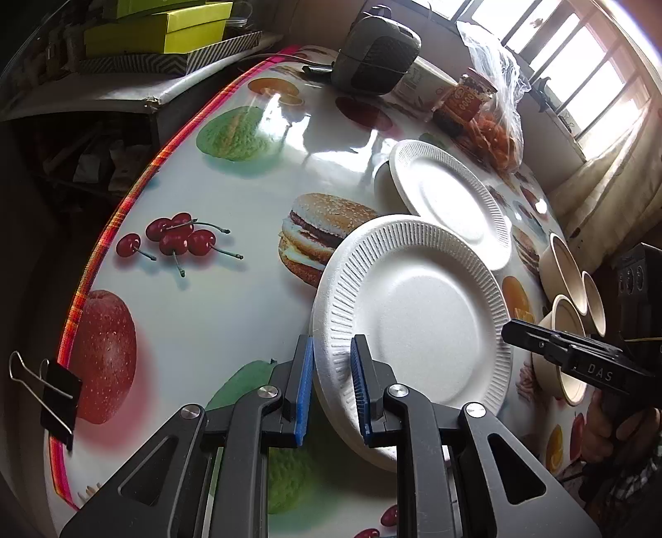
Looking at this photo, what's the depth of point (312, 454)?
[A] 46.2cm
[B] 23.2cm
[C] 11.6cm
C

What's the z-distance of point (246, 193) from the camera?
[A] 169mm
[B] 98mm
A

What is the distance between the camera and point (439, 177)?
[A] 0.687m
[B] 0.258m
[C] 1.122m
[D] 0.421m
B

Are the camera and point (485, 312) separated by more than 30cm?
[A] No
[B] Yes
A

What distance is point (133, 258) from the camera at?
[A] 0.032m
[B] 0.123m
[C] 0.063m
B

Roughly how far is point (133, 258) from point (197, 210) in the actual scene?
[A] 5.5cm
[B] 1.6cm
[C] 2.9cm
A

